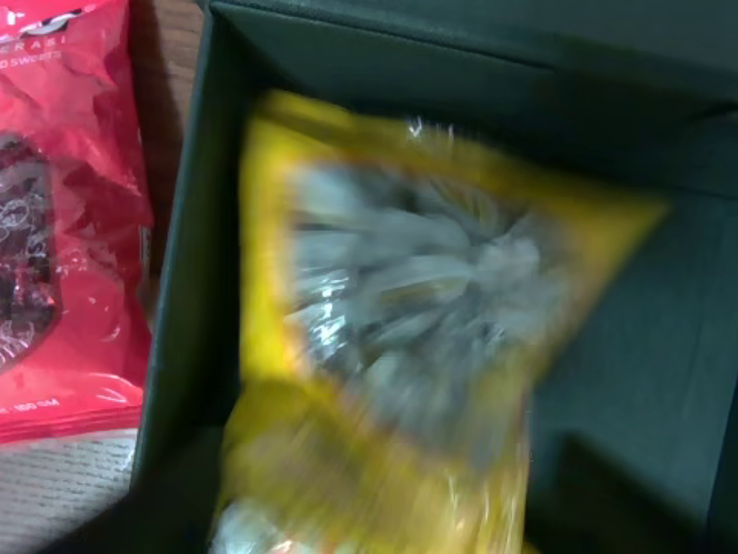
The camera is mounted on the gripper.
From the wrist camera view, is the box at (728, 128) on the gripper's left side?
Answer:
no
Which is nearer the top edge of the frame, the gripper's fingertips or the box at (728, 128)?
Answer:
the box at (728, 128)
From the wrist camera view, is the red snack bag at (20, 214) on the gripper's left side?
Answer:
yes
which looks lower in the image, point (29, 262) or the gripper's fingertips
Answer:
the gripper's fingertips
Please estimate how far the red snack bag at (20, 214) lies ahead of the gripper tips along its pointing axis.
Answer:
6.2 cm
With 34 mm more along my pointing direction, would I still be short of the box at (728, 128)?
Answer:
yes
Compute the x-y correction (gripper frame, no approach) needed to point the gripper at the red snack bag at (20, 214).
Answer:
left by 10.2 cm, then up by 2.7 cm
